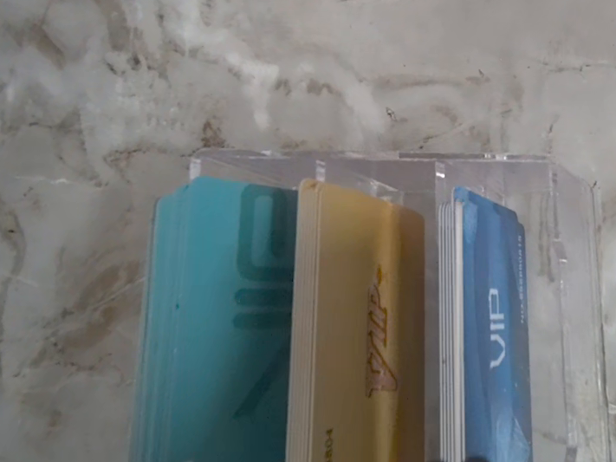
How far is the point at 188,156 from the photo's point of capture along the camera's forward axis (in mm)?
243

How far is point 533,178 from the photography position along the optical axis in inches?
7.82

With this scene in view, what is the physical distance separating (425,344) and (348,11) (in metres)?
0.13

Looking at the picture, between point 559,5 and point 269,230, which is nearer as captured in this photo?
point 269,230

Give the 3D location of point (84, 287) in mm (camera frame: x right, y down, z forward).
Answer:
(-78, 18, 249)

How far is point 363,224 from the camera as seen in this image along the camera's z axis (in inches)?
6.32

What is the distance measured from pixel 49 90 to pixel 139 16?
0.147 ft

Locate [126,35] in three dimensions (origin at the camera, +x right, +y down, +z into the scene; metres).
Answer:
(-0.070, -0.076, 0.259)

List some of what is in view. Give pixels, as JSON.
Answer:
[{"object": "clear tiered plastic box", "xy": [579, 340]}]

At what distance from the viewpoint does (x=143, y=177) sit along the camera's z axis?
0.813 feet

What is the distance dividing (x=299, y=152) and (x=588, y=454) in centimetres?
14.2

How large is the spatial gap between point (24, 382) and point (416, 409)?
153 mm

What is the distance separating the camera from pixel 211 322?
159 mm

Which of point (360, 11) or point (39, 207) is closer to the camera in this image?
point (360, 11)

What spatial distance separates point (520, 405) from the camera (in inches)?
6.85

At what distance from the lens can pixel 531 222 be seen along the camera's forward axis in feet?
0.64

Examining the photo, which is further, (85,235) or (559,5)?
(85,235)

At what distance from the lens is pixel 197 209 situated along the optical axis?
159 millimetres
